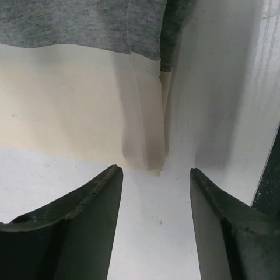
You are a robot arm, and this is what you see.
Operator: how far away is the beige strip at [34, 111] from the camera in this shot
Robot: 16.0 centimeters or so.
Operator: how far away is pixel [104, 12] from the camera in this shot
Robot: 10.8 centimeters or so.
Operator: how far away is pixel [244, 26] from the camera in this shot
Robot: 9.8 centimeters or so.
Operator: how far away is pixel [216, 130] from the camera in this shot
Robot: 13.4 centimeters or so.
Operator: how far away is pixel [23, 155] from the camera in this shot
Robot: 19.2 centimeters or so.
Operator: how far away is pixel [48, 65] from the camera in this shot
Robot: 13.5 centimeters or so.
